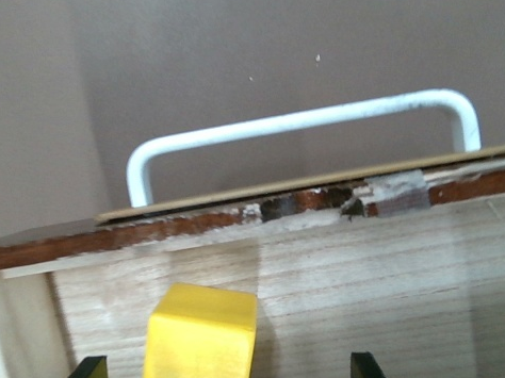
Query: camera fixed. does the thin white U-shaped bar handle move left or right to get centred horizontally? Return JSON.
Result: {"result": "left"}
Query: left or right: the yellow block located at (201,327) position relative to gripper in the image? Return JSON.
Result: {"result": "left"}
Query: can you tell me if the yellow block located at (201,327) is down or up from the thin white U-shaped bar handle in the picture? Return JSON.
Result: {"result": "down"}
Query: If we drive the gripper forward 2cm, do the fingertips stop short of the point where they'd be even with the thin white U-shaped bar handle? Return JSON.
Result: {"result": true}
